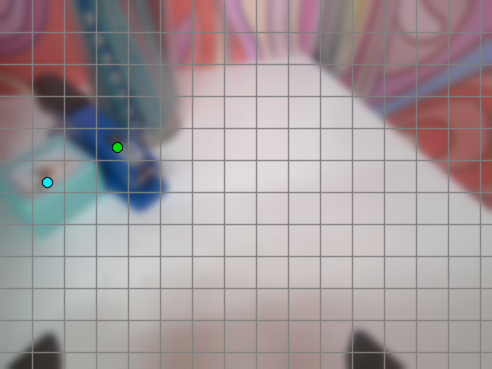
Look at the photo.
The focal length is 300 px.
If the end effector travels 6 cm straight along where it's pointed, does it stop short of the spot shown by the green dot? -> yes
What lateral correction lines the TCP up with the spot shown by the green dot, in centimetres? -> left by 6.8 cm
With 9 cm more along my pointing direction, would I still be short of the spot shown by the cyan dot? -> yes
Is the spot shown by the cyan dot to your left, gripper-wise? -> yes
